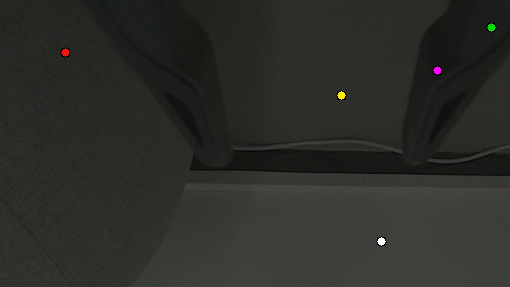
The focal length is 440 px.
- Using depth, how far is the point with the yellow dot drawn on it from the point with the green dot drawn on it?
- 433 mm
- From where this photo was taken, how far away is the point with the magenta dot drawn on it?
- 84 mm
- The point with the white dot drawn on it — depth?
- 479 mm
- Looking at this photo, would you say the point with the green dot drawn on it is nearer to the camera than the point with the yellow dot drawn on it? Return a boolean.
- true
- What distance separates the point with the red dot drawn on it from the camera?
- 182 mm
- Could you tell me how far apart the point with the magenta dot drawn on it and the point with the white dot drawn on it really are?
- 428 mm
